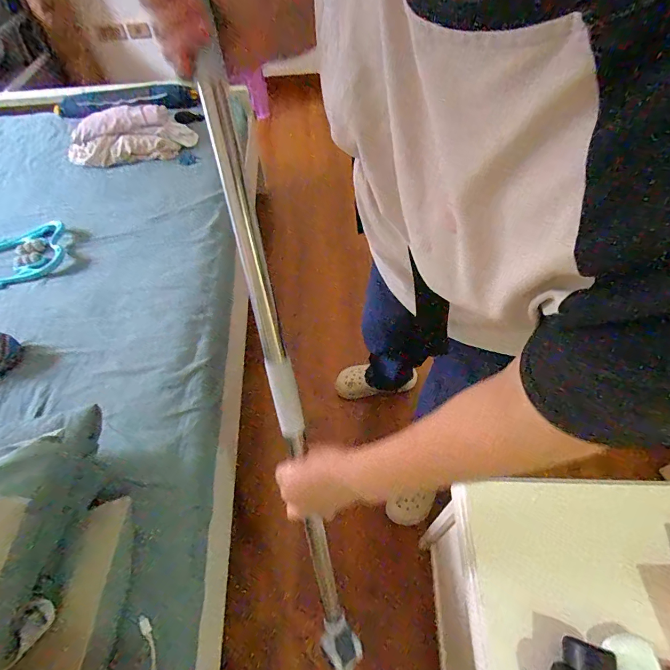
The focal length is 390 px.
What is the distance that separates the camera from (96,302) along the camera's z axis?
0.886 metres

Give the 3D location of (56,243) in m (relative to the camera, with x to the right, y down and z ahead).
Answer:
(-0.700, -0.230, 0.975)

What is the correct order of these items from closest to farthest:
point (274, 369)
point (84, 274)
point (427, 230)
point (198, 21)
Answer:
point (427, 230)
point (198, 21)
point (274, 369)
point (84, 274)

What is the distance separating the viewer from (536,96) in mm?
147

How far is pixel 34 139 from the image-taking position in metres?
1.286

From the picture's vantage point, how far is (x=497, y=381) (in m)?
0.333

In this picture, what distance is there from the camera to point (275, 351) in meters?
0.412

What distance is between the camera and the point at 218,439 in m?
0.763

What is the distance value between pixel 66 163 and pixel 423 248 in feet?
4.618

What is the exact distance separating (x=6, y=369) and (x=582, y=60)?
98.8cm

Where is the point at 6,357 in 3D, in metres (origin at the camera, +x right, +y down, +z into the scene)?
(-0.660, 0.046, 0.779)

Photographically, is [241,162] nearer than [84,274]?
Yes

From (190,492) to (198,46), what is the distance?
0.631 meters

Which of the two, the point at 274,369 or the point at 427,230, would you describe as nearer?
the point at 427,230

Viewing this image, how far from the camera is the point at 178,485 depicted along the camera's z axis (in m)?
0.657

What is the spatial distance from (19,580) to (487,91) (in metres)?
0.631

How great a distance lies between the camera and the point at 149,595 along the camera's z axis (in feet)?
1.823

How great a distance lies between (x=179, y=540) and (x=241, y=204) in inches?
21.59

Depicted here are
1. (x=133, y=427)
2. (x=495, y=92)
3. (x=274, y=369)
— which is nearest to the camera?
(x=495, y=92)

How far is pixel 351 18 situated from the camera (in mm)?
230

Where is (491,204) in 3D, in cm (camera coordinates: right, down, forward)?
(7.7, -6.4, 19.1)

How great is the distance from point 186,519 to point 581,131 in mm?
719

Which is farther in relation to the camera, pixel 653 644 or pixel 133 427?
pixel 133 427
